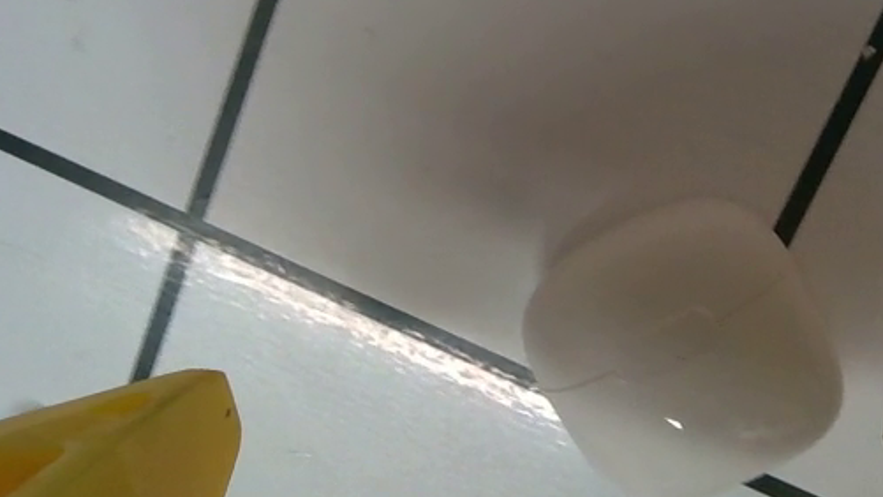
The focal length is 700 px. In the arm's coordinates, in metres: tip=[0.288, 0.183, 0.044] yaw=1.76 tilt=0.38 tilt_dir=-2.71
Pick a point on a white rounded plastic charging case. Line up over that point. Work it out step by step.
White rounded plastic charging case: at (682, 360)
Spot straight below the gripper: (572, 330)
Gap right in the picture: about 0.018 m
Gap up in the picture: about -0.002 m
Picture right, in the arm's axes = (cos(yaw), sin(yaw)) = (cos(1.76), sin(1.76)) = (-0.188, 0.982)
Picture up, in the arm's axes = (-sin(yaw), cos(yaw)) = (-0.982, -0.188)
Move = gap right * picture right + gap up * picture up = 0.018 * (-0.188, 0.982) + (-0.002) * (-0.982, -0.188) = (-0.001, 0.018) m
New position = tip + move = (0.288, 0.183) + (-0.001, 0.018) = (0.287, 0.201) m
Length of the move = sqrt((-0.001)^2 + 0.018^2) = 0.018 m
Already lined up (within 0.02 m)? 0.018 < 0.02, so yes
